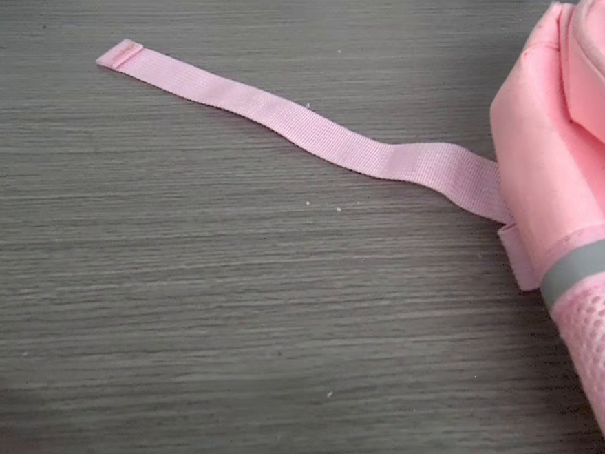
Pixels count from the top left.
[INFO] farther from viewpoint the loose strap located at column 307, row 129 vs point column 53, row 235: The loose strap located at column 307, row 129.
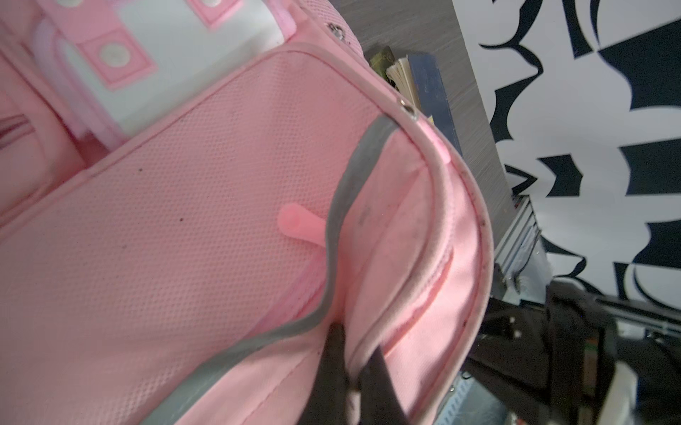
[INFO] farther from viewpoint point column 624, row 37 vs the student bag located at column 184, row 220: Point column 624, row 37.
